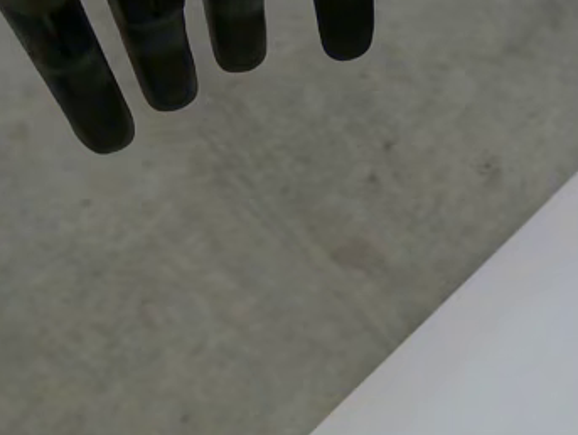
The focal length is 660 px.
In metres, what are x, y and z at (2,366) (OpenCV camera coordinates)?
(-0.264, 0.140, 0.631)

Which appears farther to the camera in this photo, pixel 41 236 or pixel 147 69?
pixel 41 236

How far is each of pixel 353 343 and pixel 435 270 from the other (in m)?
0.122

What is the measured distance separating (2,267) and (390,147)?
15.72 inches

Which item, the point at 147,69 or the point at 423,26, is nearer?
the point at 147,69

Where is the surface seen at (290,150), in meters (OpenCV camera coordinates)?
(0.003, -0.067, 0.696)

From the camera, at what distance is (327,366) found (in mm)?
684

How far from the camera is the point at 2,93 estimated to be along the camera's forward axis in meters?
0.652

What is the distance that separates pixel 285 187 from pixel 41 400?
31.2 cm

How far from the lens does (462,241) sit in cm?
72.2

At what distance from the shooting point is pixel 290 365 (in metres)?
0.677

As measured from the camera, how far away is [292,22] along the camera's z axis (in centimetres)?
70.7

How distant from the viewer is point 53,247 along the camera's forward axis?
2.126 ft

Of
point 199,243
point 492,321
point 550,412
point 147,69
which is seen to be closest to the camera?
point 147,69

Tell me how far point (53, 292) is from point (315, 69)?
1.122ft

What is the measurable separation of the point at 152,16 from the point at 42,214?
0.561m

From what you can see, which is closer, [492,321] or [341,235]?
[492,321]

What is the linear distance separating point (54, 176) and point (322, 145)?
262 mm

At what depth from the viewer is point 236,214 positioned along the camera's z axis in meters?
0.681

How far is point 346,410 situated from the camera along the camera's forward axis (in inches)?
25.41

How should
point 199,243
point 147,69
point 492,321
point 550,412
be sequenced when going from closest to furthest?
point 147,69 → point 550,412 → point 492,321 → point 199,243

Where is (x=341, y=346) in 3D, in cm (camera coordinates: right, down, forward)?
(5.5, 13.6, 68.8)

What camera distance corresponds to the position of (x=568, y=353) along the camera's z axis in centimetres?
41.6
